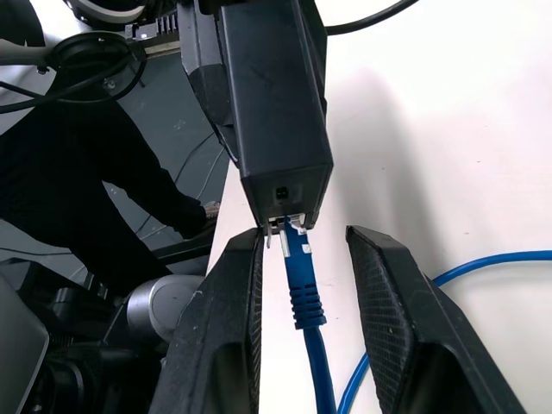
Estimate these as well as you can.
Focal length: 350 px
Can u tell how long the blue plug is That's around 3.1 centimetres.
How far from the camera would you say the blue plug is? About 10.7 centimetres from the camera.
